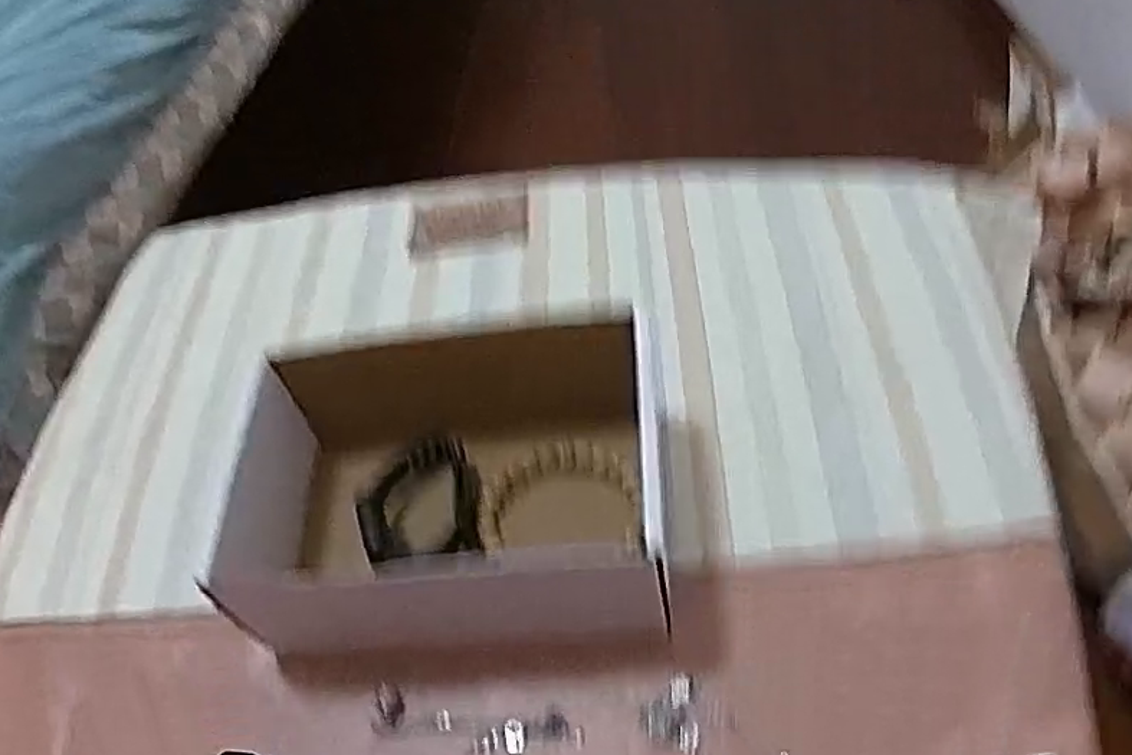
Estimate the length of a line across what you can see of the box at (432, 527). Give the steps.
Physical size ≈ 13.7 cm
Edge pixels: (424, 336), (438, 648)
Apparent size = sqrt((438 - 424)^2 + (648 - 336)^2) = 312 px
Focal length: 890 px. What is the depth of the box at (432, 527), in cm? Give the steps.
Depth = focal length * physical size / apparent size = 890 * 13.7 / 312 = 39.1 cm
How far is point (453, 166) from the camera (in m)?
1.307
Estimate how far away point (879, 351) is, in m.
0.434
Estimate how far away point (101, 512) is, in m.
0.434
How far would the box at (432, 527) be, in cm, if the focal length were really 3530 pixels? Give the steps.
Depth = focal length * physical size / apparent size = 3530 * 13.7 / 312 = 155.0 cm
